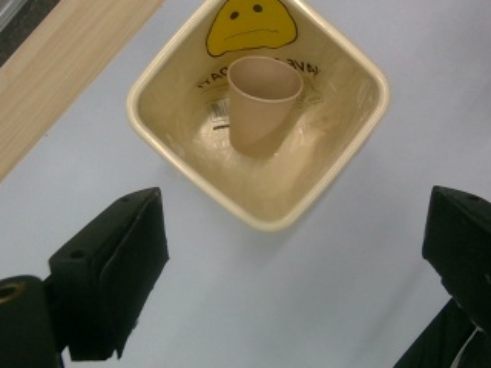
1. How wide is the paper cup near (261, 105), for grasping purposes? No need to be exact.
6cm
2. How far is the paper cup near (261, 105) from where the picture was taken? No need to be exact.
29cm
